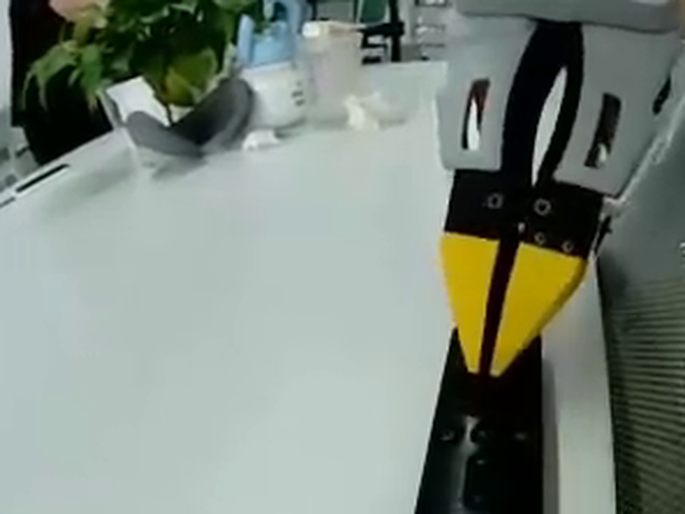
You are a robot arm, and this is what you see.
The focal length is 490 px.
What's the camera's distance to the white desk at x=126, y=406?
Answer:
About 208 millimetres.
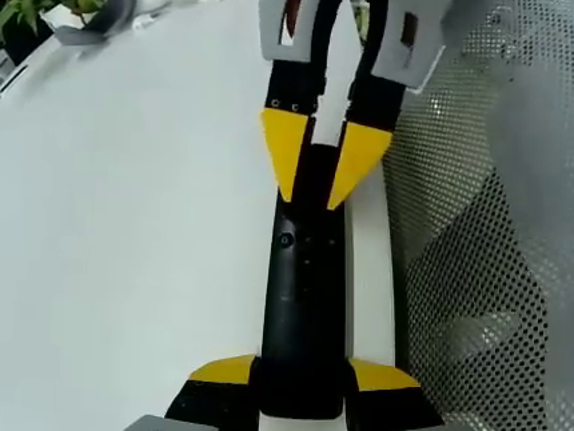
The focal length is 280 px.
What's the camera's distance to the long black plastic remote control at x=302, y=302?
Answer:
About 123 millimetres.
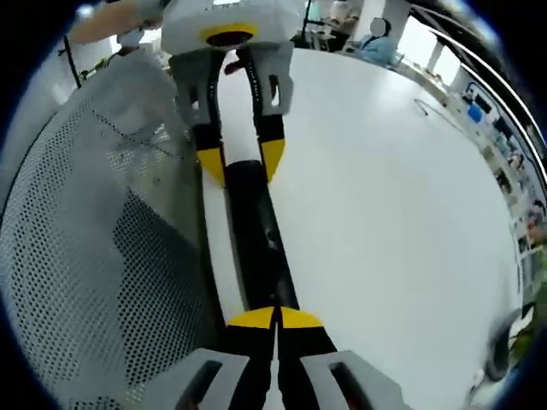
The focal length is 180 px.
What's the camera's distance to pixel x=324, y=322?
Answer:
About 131 millimetres.
